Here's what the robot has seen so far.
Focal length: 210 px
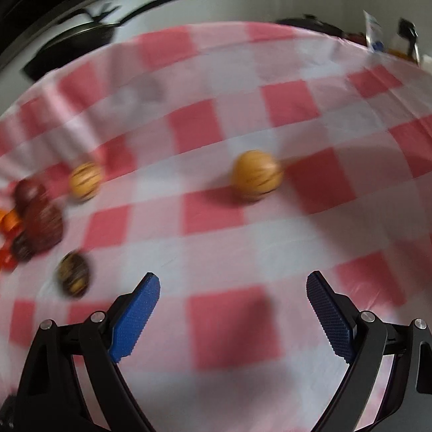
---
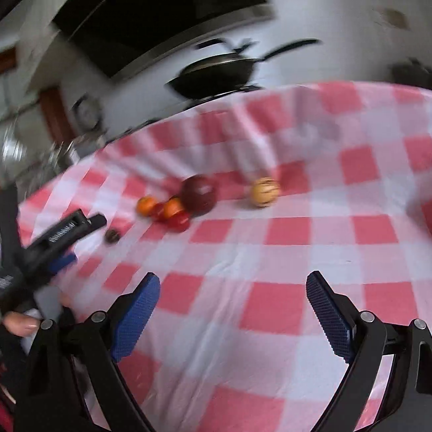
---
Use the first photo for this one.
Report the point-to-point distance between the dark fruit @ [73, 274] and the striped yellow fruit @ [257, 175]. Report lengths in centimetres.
18.7 centimetres.
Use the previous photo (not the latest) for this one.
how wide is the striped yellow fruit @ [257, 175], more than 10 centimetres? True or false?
False.
